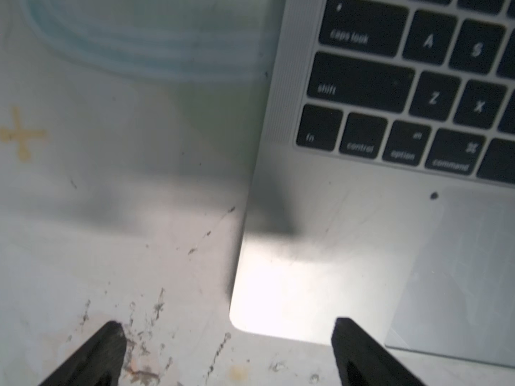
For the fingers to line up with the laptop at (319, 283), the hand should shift 2 in to the right.
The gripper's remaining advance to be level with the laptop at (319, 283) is 1 in.
